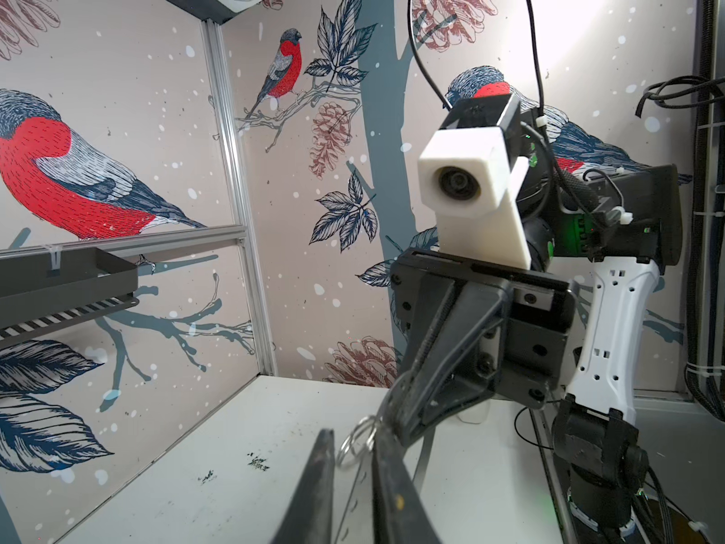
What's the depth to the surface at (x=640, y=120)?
About 56.6 cm.
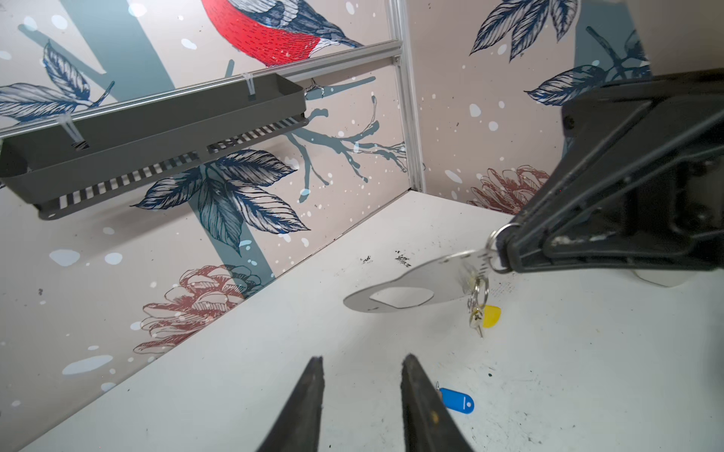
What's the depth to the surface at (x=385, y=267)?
About 59.1 cm.
